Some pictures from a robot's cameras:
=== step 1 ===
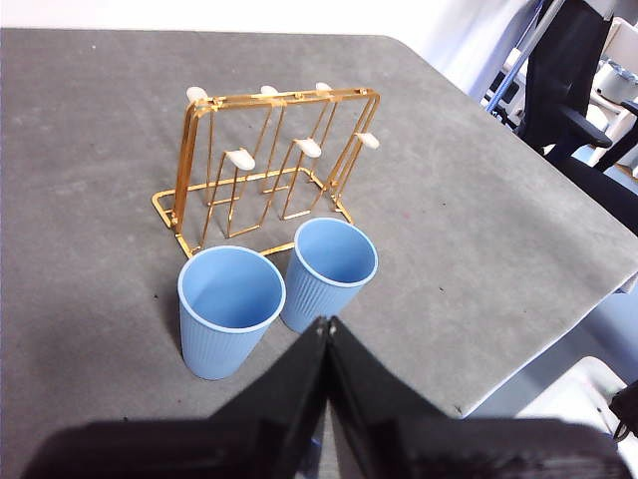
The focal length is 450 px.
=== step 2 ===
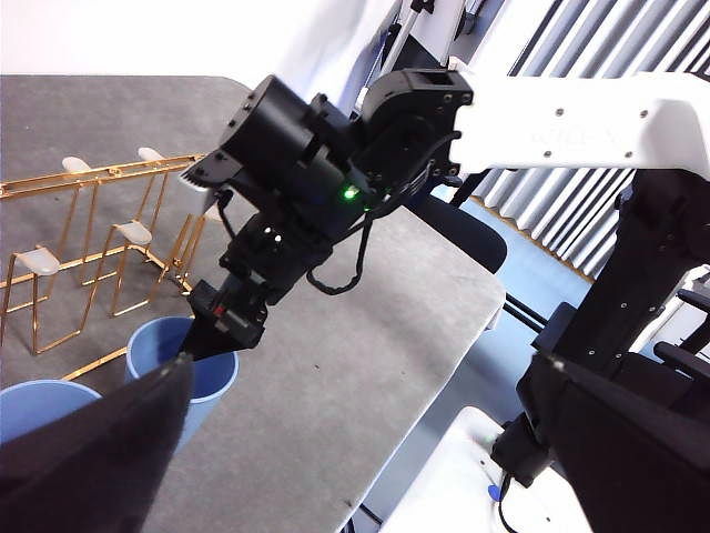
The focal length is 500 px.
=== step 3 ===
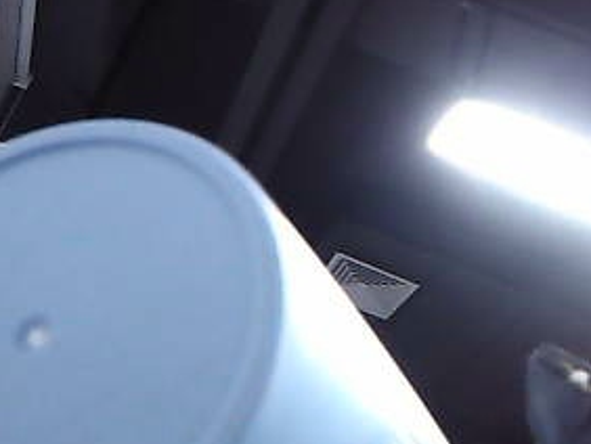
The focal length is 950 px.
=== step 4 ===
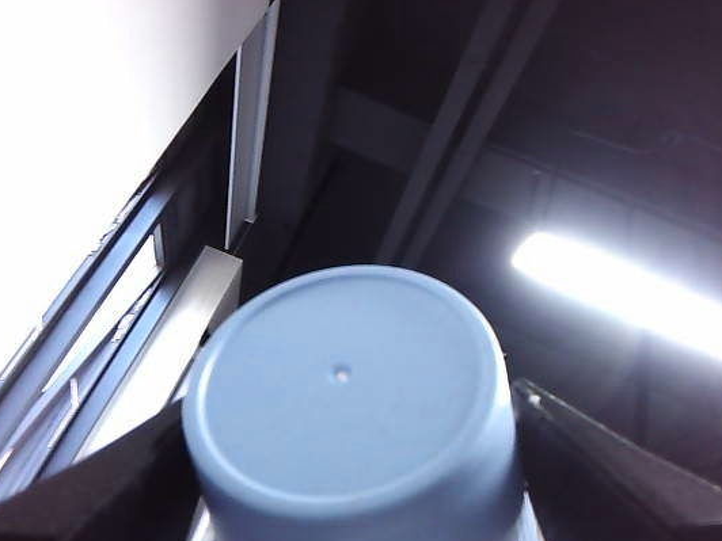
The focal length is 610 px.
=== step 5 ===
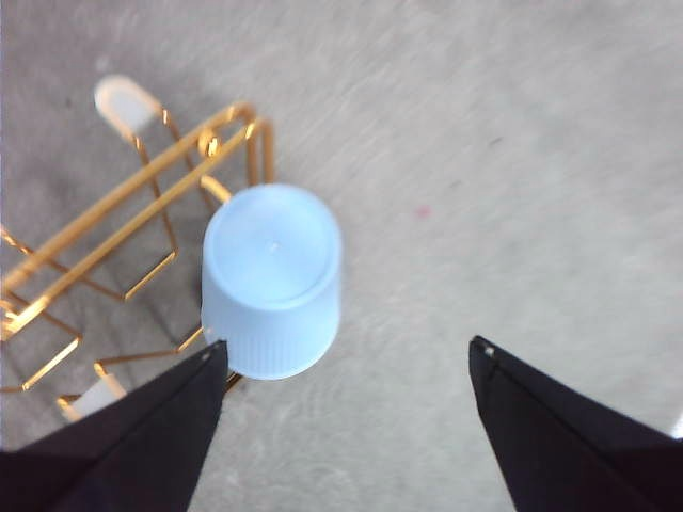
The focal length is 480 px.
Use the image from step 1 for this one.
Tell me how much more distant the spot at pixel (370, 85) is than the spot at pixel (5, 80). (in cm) approx. 34.1 cm
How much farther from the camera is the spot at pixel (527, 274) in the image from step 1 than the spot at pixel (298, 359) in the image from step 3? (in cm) 58.4 cm
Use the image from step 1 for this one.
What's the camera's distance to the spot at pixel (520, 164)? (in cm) approx. 90.5 cm
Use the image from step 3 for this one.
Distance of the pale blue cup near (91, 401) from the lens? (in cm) approx. 8.3 cm
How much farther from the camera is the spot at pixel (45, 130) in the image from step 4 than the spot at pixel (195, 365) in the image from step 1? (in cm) 80.6 cm
